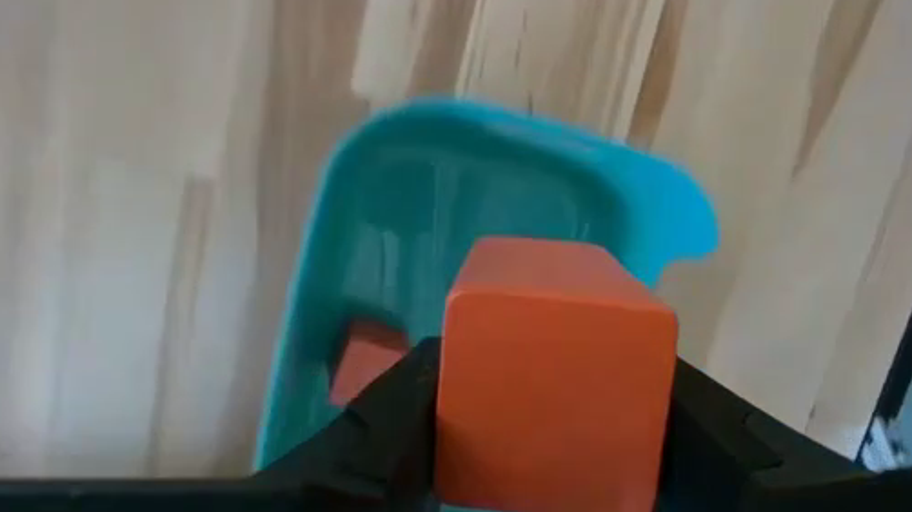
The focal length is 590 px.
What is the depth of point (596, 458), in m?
0.077
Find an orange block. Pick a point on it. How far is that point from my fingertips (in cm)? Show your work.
Where the fingertips would meet: at (533, 368), depth ≈ 11.0 cm
Orange block: at (555, 374), depth ≈ 7.7 cm
Forward = object depth - fingertip depth = 7.7 - 11.0 = -3.3 cm
Right of the fingertips ≈ 0.0 cm
Down from the fingertips ≈ -0.5 cm
Straight-line distance = sqrt(forward^2 + right^2 + down^2) = sqrt((-3.3)^2 + 0.0^2 + (-0.5)^2) = 3.3 cm
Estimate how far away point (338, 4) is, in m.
0.239
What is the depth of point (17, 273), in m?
0.231
